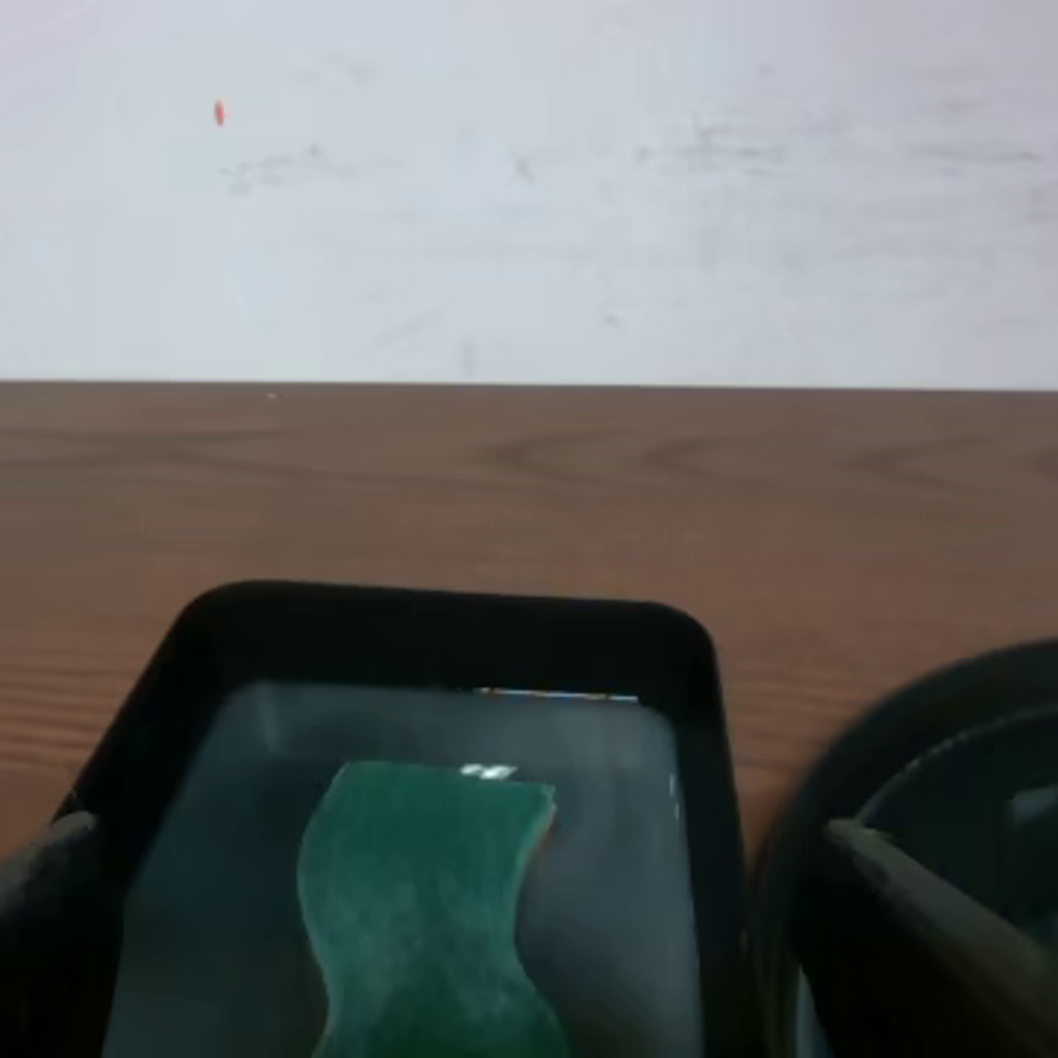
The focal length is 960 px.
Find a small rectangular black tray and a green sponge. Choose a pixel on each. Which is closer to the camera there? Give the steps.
Small rectangular black tray: pixel (174, 677), depth ≈ 32.9 cm
Green sponge: pixel (427, 880), depth ≈ 25.4 cm
Comparison: 25.4 < 32.9
Closer: green sponge
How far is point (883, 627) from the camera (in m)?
0.392
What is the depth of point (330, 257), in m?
0.573
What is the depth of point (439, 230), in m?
0.559
